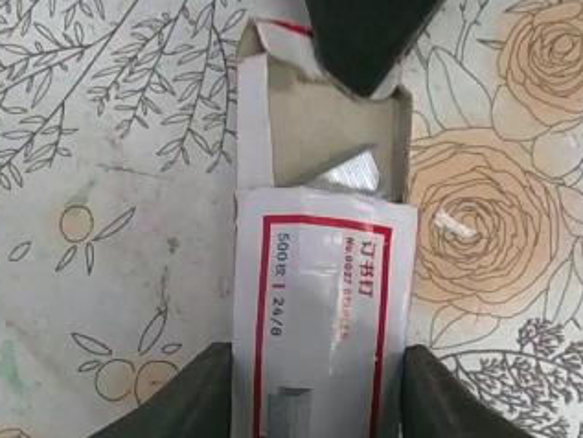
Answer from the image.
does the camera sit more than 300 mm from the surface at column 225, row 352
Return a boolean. false
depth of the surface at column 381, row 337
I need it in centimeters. around 13.3 cm
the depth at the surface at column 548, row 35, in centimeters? around 15.8 cm
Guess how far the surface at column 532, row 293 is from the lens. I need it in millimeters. around 150 mm
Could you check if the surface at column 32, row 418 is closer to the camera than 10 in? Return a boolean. true
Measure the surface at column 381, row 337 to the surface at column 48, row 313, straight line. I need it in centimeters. around 7.8 cm
